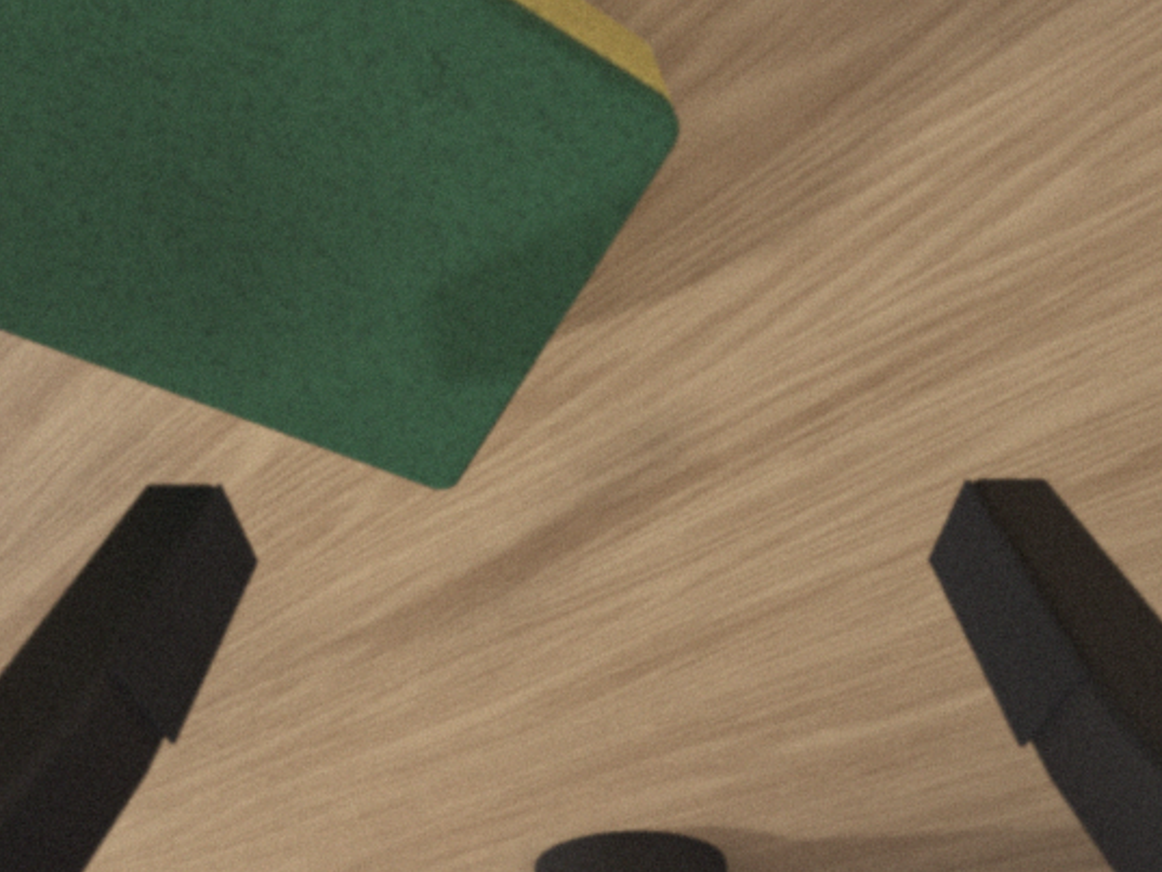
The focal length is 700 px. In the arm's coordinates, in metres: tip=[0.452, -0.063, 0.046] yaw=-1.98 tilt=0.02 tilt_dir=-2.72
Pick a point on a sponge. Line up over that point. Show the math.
Sponge: pixel (213, 126)
Where the gripper would land: (581, 305)
Error right in the image ≈ -0.041 m
Error up in the image ≈ 0.043 m
Image right, in the arm's axes = (cos(yaw), sin(yaw)) = (cos(-1.98), sin(-1.98)) = (-0.398, -0.917)
Image up, in the arm's axes = (-sin(yaw), cos(yaw)) = (0.917, -0.398)
Move = error right × image right + error up × image up = -0.041 × (-0.398, -0.917) + 0.043 × (0.917, -0.398) = (0.056, 0.020) m
Target = tip + move = (0.452, -0.063) + (0.056, 0.020) = (0.508, -0.043) m
Distance to move = √(0.056² + 0.020²) = 0.059 m
Lined up already (within 0.02 m)? 0.059 ≥ 0.02, so no
